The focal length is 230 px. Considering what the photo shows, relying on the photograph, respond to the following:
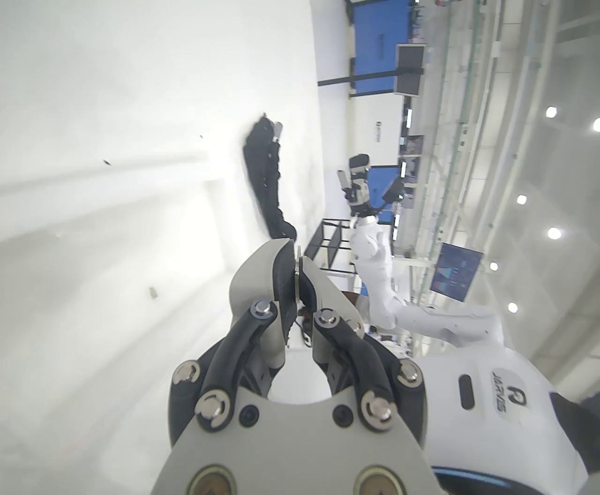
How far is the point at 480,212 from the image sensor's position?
459.4 cm

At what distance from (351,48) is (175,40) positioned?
4190 mm

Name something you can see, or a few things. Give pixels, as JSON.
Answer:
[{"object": "key", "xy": [297, 273]}]

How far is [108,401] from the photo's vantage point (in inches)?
7.11

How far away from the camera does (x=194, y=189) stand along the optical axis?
9.78 inches

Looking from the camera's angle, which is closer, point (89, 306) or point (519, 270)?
point (89, 306)

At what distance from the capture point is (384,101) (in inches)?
133.28

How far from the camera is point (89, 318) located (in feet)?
0.528

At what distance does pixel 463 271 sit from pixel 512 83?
3.523m

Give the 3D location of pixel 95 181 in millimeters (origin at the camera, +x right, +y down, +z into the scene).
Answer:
(-153, -57, 165)

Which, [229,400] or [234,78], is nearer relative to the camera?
[229,400]

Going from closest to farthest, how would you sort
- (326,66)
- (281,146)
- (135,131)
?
(135,131)
(281,146)
(326,66)

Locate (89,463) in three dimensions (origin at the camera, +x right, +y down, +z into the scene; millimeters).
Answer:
(-178, 183, 170)

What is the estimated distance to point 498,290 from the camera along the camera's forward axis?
434.4 centimetres

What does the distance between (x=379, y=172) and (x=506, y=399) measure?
157.16 inches

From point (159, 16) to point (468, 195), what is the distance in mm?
6275

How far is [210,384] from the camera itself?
0.215 ft

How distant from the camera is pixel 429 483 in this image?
0.043 m
